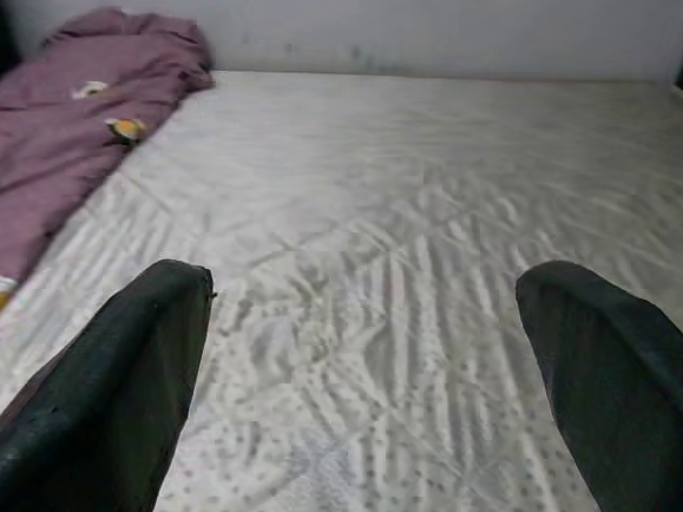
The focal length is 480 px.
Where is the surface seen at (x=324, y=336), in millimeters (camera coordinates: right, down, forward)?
(-20, 96, 570)

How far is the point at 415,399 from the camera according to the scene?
505 mm

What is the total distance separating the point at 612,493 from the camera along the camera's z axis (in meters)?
0.08

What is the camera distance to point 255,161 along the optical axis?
904 millimetres

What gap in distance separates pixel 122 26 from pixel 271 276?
3.146 feet

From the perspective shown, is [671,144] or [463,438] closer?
[463,438]

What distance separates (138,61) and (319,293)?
862mm

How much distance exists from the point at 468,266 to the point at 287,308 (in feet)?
0.85

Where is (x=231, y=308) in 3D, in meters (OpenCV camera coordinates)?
(-0.138, 0.066, 0.603)

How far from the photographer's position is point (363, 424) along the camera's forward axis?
0.48 meters

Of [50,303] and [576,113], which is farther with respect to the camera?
[576,113]

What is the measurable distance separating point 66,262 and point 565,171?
33.39 inches

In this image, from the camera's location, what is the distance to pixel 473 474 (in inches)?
17.42

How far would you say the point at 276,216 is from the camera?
0.76 meters

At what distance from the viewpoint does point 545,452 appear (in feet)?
1.52

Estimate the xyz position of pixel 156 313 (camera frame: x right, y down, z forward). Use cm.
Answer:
(-2.9, 0.9, 7.4)

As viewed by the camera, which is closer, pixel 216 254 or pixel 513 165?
pixel 216 254

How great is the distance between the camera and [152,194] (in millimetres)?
812

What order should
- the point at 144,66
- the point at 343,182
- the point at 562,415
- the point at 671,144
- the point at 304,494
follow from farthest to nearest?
1. the point at 144,66
2. the point at 671,144
3. the point at 343,182
4. the point at 304,494
5. the point at 562,415

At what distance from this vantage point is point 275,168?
88.4 centimetres

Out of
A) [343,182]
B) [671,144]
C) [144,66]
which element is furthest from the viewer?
[144,66]

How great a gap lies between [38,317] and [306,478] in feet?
1.30

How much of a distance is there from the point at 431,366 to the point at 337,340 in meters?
0.11
